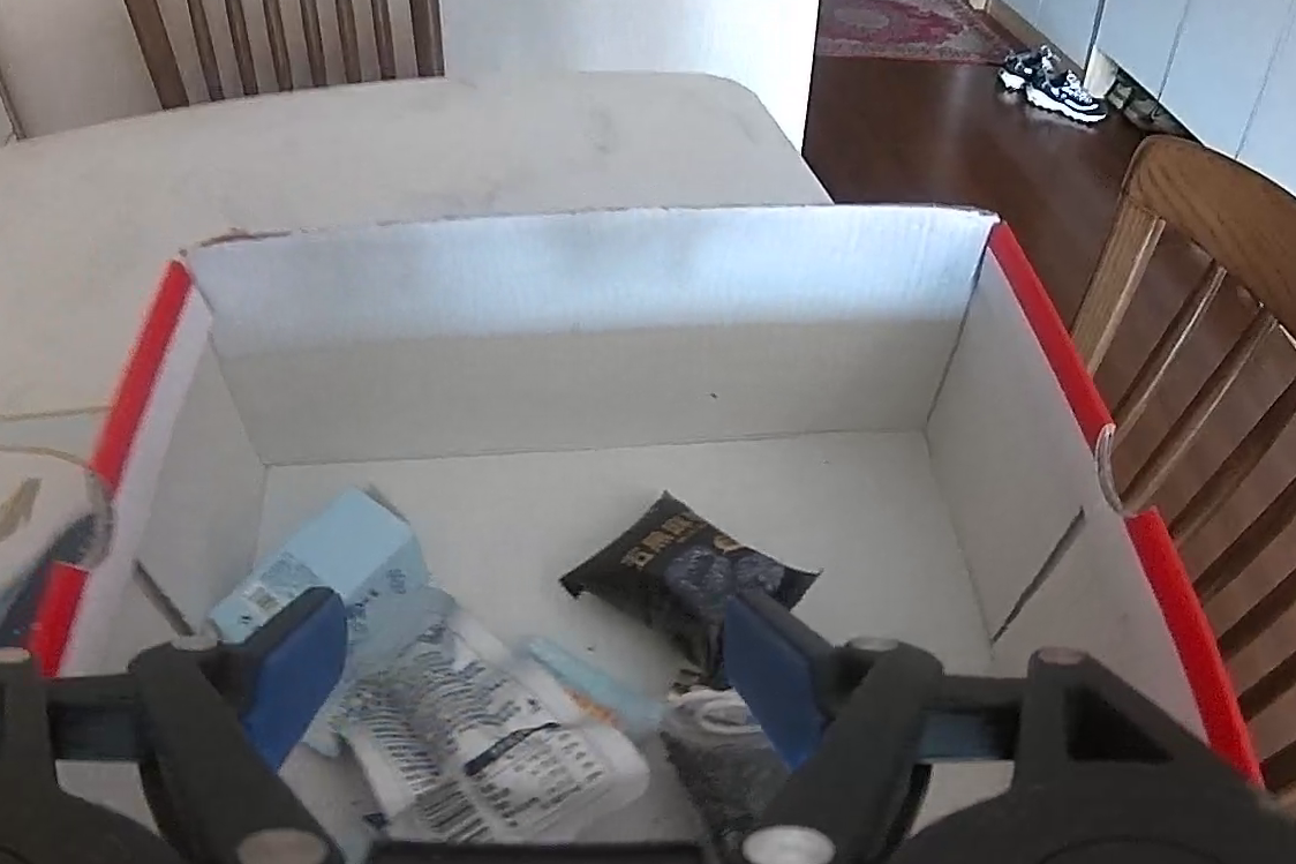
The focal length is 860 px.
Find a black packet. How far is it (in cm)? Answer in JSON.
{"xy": [670, 571], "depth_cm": 26.0}
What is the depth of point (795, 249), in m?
0.269
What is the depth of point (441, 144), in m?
0.503
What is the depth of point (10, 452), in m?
0.356
